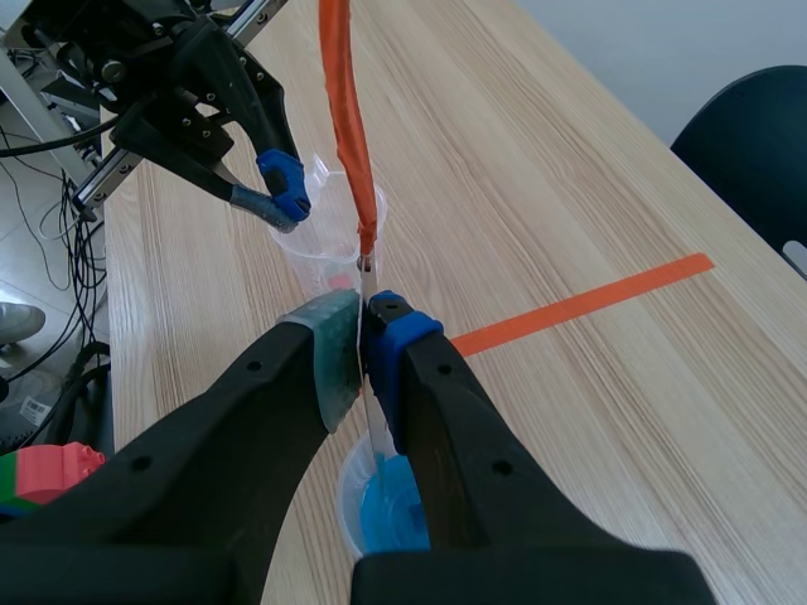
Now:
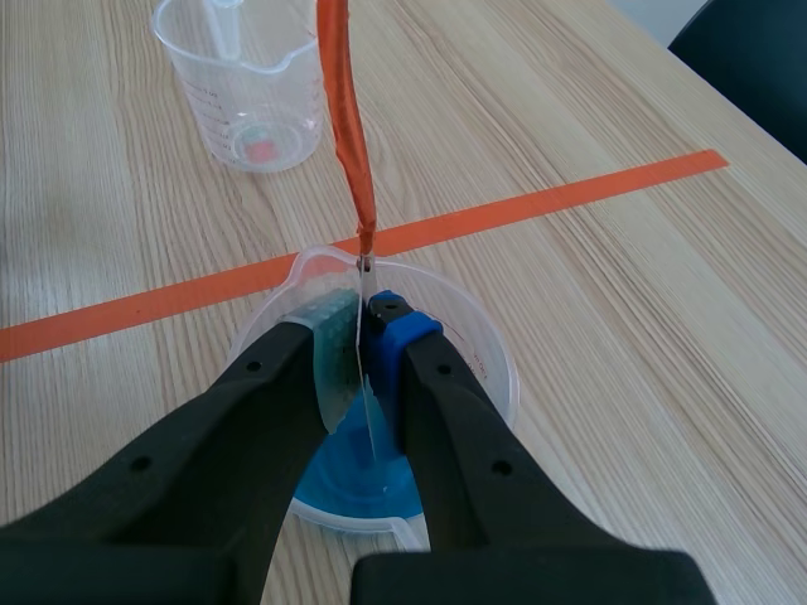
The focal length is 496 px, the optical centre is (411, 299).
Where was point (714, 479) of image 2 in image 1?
[671, 542]
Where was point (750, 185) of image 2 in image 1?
[732, 285]
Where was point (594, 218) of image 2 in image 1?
[594, 326]
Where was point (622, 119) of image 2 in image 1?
[624, 228]
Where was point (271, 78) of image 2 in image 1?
[348, 261]
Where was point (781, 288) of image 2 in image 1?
[747, 381]
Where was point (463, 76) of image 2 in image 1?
[492, 198]
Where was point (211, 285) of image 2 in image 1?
hidden
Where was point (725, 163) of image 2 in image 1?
[712, 265]
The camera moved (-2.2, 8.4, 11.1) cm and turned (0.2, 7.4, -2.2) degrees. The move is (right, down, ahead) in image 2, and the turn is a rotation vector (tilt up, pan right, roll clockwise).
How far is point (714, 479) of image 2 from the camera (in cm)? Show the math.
In image 1: (671, 542)
Lens distortion: small
Without the rotation = (671, 542) rotated by (-0.2, -7.4, 2.2) degrees = (586, 539)
Disparity in x = 586 - 714 = -128 px
Pixels from centre = 586 - 411 = 175 px
Depth = (focal length × move right - pixels from centre × move ahead) / disparity = (496 × (-2.2) - 175 × 11.1) / (-128) = (-1091.2 - 1942.5) / (-128) = -3033.7 / (-128) = 23.7 cm
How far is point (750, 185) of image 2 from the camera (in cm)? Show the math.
In image 1: (732, 285)
Lens distortion: small
Without the rotation = (732, 285) rotated by (-0.2, -7.4, 2.2) degrees = (648, 298)
Disparity in y = 298 - 185 = 113 px
Pixels from centre = 298 - 299 = -1 px
Depth = (focal length × move down - pixels from centre × move ahead) / disparity = (496 × 8.4 - (-1) × 11.1) / 113 = (4166.4 - (-11.1)) / 113 = 4177.5 / 113 = 37.0 cm
